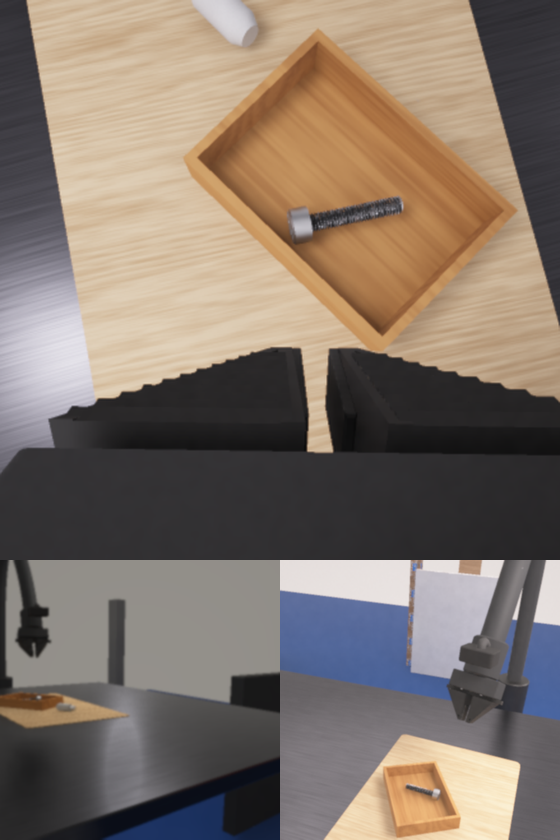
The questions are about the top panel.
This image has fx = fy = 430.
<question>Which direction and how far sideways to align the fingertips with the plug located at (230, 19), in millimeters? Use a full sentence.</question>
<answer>Measured sideways from the fingers, the position of the plug located at (230, 19) is 35 millimeters left.</answer>
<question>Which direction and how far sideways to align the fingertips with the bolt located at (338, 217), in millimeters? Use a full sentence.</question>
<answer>Measured sideways from the fingers, the position of the bolt located at (338, 217) is 23 millimeters right.</answer>
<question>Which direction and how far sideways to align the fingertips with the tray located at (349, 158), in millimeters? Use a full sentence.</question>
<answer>Measured sideways from the fingers, the position of the tray located at (349, 158) is 31 millimeters right.</answer>
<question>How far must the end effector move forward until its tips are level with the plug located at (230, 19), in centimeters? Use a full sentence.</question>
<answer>Looking down the gripper's axis, the fingertips are behind the plug located at (230, 19) by 17.9 centimeters.</answer>
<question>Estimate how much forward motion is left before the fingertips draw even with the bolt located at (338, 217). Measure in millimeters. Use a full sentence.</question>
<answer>The bolt located at (338, 217) lies ahead of the gripper tips, along the gripper axis, by 131 millimeters.</answer>
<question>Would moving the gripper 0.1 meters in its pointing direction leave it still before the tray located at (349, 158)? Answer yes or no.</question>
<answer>Yes</answer>
